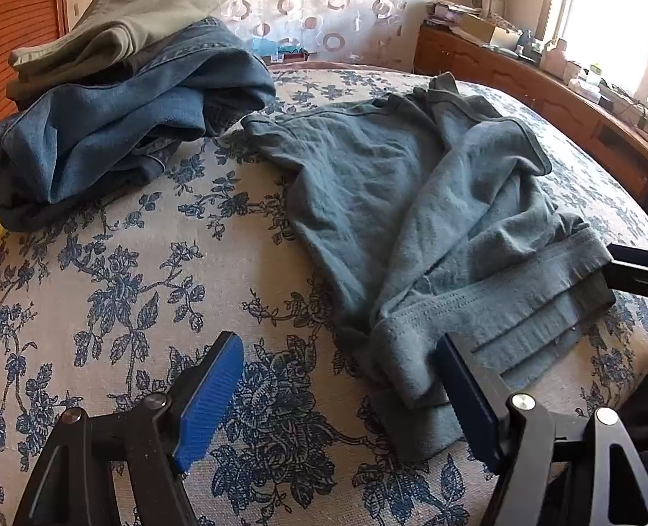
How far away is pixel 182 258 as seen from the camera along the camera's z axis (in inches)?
5.88

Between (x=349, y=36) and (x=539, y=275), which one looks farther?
(x=349, y=36)

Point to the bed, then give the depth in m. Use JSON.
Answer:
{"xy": [116, 273], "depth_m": 0.140}

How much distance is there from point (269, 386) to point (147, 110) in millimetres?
152

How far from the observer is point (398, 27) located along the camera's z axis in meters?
1.671

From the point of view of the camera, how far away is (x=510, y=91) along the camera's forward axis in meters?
1.253

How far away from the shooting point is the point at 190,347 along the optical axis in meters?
0.120

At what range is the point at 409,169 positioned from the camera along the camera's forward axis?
0.206 meters

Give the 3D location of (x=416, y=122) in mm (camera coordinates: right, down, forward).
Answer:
(81, -125, 255)

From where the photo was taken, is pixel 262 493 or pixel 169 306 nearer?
pixel 262 493

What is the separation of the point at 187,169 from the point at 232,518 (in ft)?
0.667

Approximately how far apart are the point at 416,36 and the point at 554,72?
101.8 centimetres

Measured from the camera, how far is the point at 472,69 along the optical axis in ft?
4.719

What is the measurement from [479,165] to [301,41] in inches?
79.66

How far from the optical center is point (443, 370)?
0.095 metres

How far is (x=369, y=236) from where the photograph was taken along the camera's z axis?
0.525ft

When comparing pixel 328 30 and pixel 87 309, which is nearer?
pixel 87 309

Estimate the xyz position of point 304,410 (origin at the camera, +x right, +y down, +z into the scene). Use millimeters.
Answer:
(-7, 54, 108)
